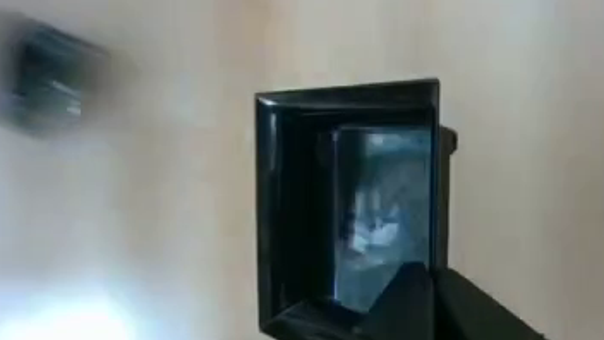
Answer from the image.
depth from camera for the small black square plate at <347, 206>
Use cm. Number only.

14.2

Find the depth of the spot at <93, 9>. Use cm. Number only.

27.2

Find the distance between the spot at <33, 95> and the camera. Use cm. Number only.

29.2

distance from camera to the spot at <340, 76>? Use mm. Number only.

216

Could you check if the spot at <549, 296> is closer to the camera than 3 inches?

No.

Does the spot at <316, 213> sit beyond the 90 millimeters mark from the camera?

Yes.

